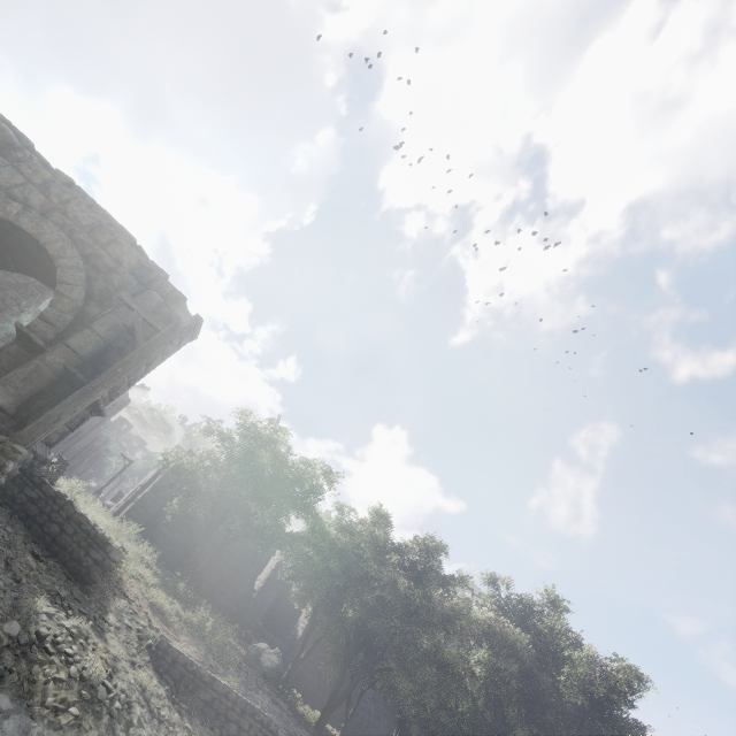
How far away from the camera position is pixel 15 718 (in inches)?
183

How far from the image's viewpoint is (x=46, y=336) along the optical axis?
29.2ft

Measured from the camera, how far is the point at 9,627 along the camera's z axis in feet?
18.0

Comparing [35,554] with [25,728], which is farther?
[35,554]

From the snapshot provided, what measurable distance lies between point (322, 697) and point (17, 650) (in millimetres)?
28824

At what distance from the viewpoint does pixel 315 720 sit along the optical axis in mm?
15805

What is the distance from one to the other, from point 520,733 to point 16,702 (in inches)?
843

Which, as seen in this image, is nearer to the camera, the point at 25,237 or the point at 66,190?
the point at 25,237

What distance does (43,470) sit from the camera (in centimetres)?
839

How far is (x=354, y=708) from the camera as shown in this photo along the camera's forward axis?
2119cm

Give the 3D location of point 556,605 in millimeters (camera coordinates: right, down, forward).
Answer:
(11696, 14772, 22891)

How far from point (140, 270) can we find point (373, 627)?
14.6 m

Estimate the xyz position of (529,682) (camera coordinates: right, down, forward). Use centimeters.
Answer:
(866, 1685, 1972)

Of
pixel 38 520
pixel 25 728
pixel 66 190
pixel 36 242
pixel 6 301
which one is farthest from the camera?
pixel 6 301

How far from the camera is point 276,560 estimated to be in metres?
26.6

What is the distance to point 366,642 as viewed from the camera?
15109 mm

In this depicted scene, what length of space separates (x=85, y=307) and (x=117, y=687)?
27.5ft

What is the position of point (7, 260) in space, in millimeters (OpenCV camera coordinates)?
(-10547, -3146, 10766)

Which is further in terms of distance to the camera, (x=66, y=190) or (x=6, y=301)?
(x=6, y=301)

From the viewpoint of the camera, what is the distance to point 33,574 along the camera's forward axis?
6984mm

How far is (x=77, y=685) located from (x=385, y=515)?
13286mm

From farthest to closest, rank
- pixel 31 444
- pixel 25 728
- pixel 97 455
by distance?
pixel 97 455 > pixel 31 444 > pixel 25 728

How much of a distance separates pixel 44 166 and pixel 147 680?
1301 cm
